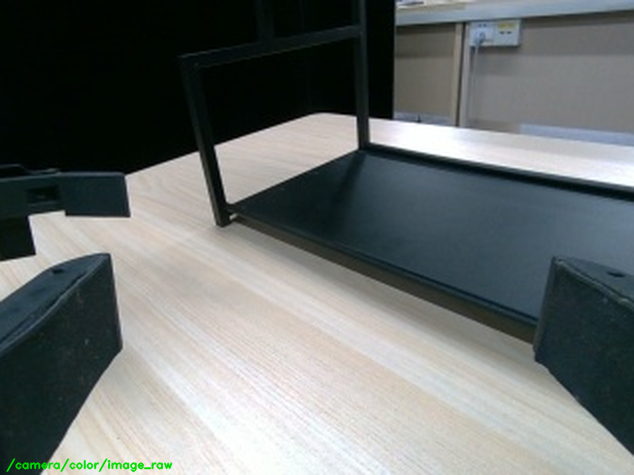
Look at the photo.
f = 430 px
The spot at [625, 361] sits 7.6cm from the camera.
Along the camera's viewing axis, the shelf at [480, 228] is 36.2cm out.
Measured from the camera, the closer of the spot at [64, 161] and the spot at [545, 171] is the spot at [545, 171].
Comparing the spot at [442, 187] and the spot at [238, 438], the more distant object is the spot at [442, 187].
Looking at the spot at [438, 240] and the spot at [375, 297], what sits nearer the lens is the spot at [375, 297].
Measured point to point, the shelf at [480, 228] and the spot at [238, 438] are 25.2cm apart.
